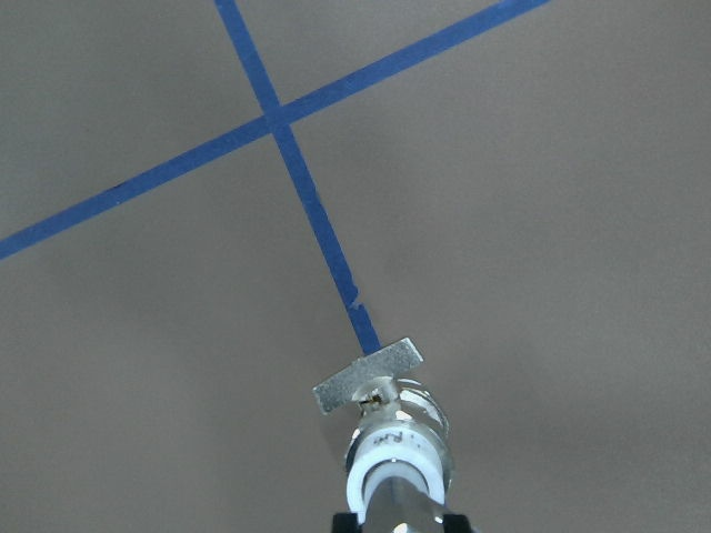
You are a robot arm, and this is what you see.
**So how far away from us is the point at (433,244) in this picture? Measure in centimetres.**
The point at (433,244) has a depth from the camera of 26.4 cm.

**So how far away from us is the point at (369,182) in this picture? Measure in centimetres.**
The point at (369,182) has a depth from the camera of 26.6 cm.

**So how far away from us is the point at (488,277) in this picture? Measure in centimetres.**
The point at (488,277) has a depth from the camera of 26.2 cm.

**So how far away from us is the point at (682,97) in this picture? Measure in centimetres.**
The point at (682,97) has a depth from the camera of 24.5 cm.

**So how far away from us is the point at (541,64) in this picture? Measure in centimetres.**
The point at (541,64) has a depth from the camera of 25.2 cm.

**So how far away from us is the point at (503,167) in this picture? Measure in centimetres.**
The point at (503,167) has a depth from the camera of 25.7 cm.

